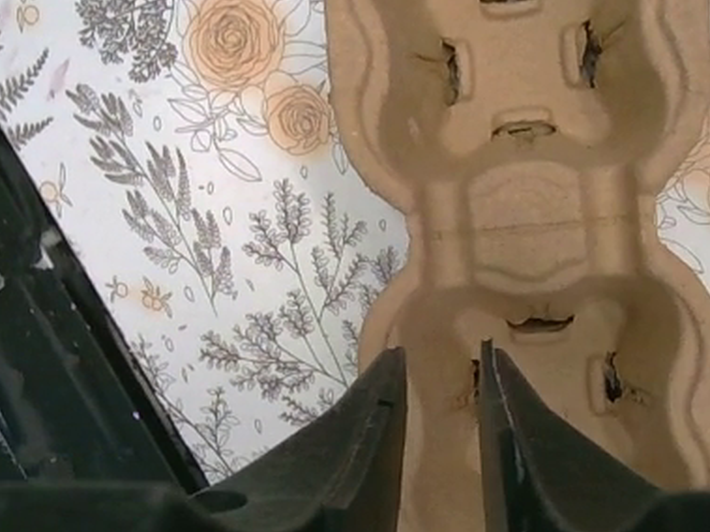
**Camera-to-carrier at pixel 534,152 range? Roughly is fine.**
roughly 8 inches

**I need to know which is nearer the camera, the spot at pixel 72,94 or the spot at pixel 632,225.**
the spot at pixel 632,225

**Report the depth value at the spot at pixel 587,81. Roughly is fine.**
roughly 9 inches

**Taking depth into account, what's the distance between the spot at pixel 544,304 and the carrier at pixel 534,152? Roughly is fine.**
roughly 2 inches

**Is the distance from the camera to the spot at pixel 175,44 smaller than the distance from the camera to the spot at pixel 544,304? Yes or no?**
no

